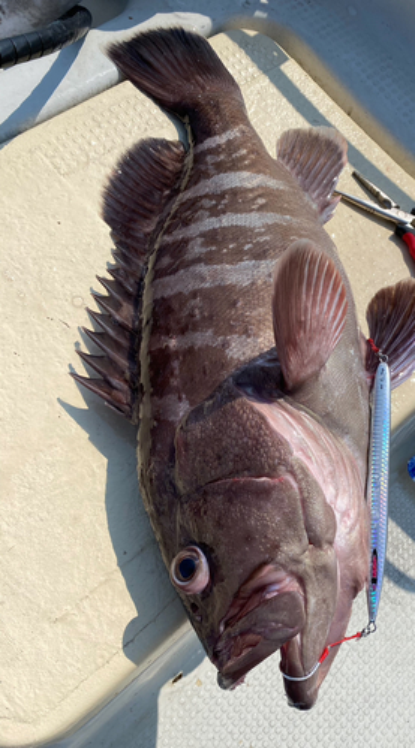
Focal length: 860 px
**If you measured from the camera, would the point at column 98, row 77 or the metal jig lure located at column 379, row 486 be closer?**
the metal jig lure located at column 379, row 486

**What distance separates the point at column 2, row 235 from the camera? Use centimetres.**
approx. 69.2 centimetres

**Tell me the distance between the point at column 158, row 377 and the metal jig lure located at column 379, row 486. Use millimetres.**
approx. 166 millimetres

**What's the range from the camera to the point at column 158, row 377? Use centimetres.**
approx. 58.6 centimetres

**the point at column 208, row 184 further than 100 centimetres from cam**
no

